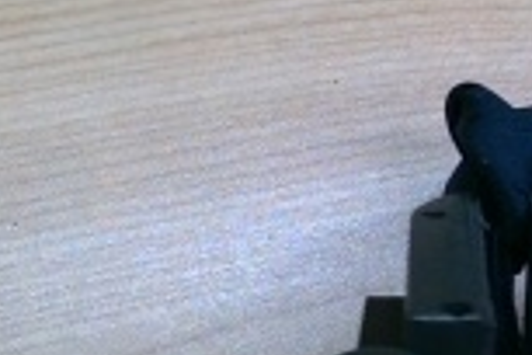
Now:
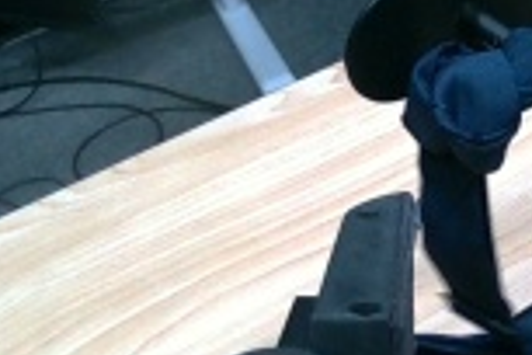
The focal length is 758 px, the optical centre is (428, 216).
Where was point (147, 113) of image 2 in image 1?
out of view
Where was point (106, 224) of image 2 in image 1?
out of view
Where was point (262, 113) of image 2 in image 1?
out of view
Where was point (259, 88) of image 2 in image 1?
out of view
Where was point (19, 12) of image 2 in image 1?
out of view
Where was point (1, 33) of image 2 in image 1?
out of view
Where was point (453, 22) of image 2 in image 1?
moved
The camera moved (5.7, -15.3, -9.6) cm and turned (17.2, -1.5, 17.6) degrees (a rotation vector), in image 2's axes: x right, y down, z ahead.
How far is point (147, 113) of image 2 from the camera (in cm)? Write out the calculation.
In image 1: out of view, so can't triangulate
Estimated depth ≈ 145.8 cm
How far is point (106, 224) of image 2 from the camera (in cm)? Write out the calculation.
In image 1: out of view, so can't triangulate
Estimated depth ≈ 38.5 cm
